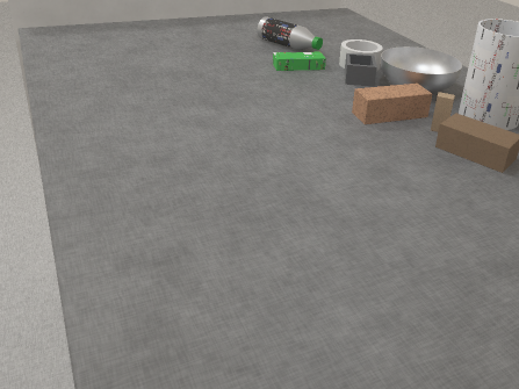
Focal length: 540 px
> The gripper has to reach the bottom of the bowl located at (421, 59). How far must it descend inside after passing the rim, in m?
0.066
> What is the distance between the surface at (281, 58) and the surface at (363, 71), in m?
0.189
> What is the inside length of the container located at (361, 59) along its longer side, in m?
0.064
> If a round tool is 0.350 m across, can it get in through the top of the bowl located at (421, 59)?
no
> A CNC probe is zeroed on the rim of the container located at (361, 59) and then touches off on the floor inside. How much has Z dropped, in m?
0.038
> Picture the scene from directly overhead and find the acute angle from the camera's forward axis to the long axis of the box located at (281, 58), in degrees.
79
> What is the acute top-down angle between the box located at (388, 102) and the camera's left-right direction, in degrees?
17
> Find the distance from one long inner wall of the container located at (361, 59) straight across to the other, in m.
0.049
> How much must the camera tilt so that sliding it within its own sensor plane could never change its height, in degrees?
56
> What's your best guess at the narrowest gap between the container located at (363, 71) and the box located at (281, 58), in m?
0.045
